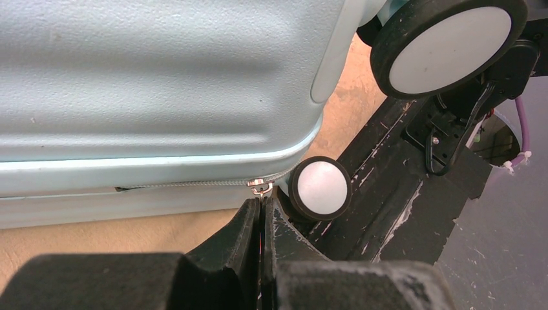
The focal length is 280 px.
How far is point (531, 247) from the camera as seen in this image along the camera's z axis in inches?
11.69

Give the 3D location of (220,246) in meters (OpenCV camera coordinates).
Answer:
(-0.017, 0.026, 0.082)

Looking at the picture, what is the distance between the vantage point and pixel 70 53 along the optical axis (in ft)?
0.287

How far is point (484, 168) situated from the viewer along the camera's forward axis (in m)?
0.335

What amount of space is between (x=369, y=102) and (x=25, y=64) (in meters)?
0.338

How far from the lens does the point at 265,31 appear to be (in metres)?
0.095

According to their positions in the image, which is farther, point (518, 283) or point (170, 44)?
point (518, 283)

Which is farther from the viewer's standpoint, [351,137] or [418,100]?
[418,100]

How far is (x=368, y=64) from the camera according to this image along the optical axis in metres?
0.390

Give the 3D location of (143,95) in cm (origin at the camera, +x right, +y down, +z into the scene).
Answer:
(-5.0, -2.3, 10.2)

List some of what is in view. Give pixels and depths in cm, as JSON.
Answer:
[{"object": "small wheel", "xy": [321, 187], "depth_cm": 23.7}]

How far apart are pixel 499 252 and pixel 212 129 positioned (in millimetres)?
327

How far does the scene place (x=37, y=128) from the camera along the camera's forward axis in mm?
104

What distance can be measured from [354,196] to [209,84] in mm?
221

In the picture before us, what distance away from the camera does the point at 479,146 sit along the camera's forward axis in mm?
358

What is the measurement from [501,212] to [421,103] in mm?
159

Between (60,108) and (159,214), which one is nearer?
(60,108)

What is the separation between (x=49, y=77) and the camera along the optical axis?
0.302 ft
